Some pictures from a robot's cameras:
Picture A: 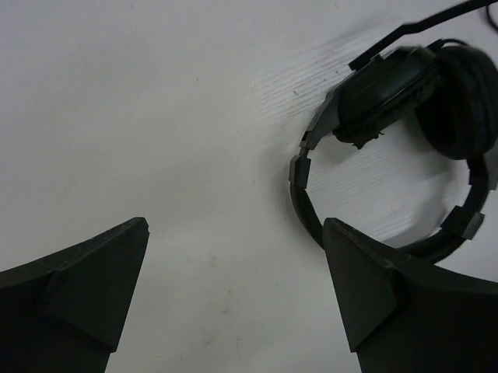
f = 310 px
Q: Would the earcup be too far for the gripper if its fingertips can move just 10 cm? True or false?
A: True.
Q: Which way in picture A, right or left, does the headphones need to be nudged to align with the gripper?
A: left
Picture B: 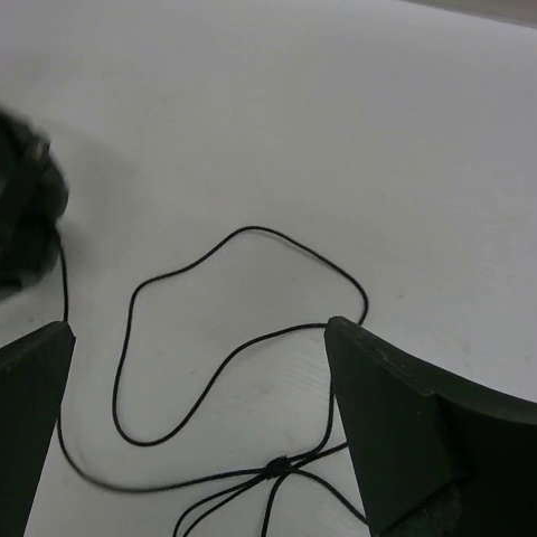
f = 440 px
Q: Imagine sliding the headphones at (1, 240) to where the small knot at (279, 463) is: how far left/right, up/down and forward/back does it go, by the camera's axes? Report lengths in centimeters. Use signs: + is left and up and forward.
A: -17.8, -16.0, 5.5
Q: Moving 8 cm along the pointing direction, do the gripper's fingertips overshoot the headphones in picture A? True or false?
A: False.
